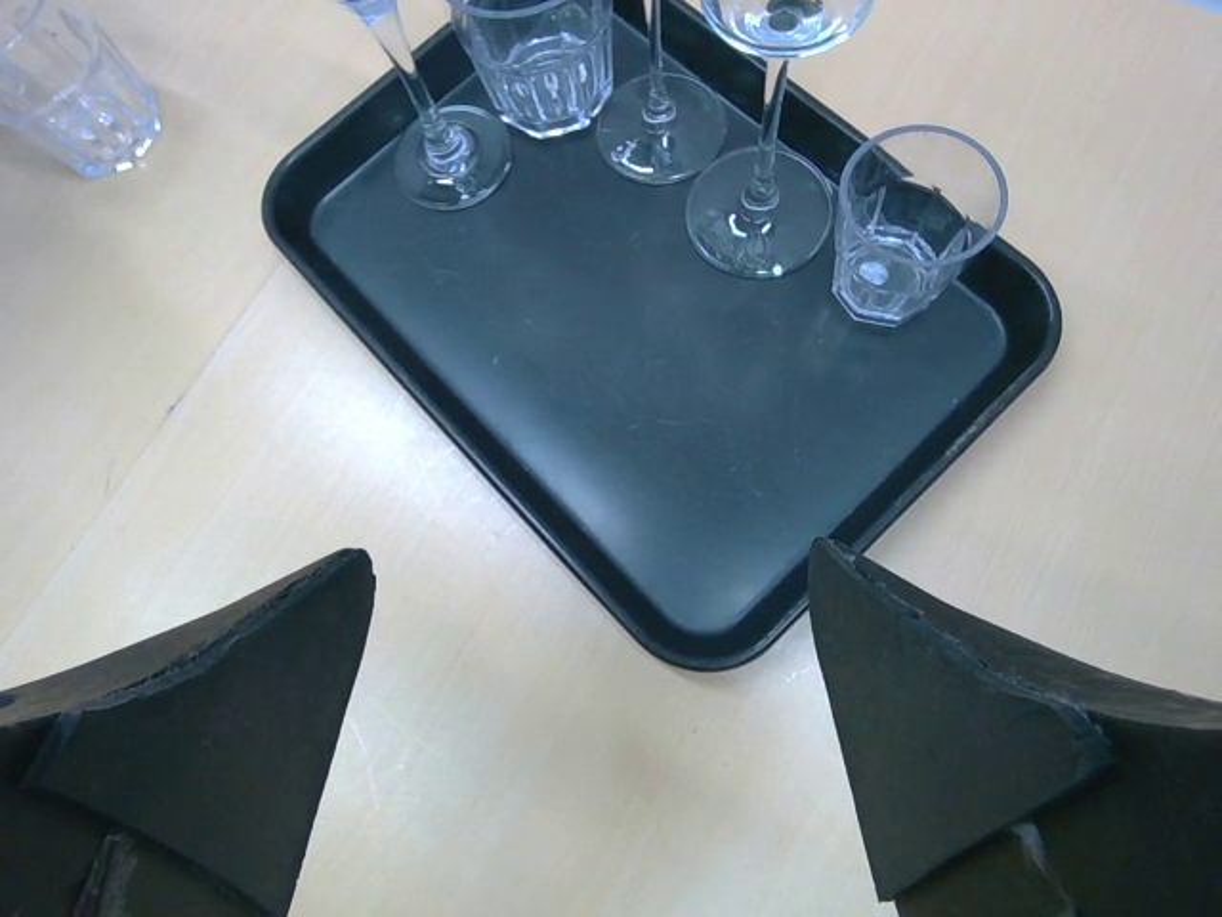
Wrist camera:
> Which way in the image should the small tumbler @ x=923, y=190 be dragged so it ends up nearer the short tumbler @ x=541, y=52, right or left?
Left
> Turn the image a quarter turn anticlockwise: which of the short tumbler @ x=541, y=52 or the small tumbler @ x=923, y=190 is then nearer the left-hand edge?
The short tumbler
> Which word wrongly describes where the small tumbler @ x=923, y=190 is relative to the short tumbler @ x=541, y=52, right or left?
Left
